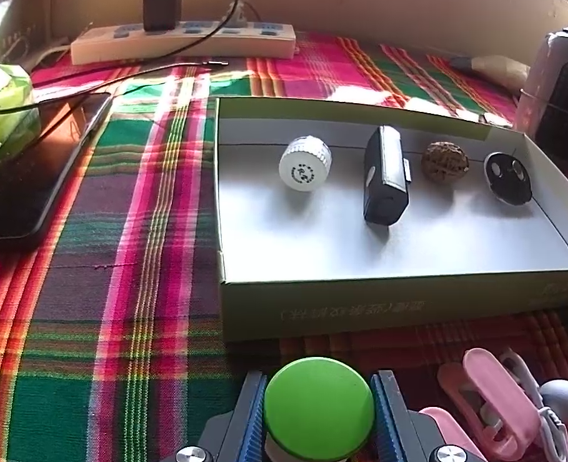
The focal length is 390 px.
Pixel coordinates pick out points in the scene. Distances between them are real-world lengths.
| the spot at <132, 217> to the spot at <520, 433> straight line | 8 in |
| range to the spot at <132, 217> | 8 in |
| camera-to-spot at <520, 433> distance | 4 in |
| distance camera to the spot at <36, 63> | 15 in |
